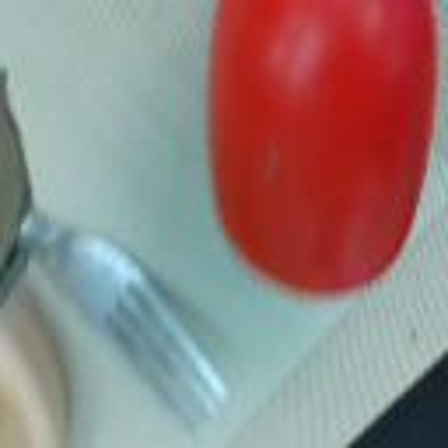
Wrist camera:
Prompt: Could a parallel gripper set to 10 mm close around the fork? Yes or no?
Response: no

